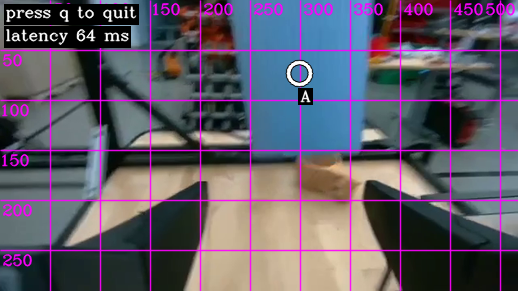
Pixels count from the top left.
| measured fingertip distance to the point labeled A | 2 inches |
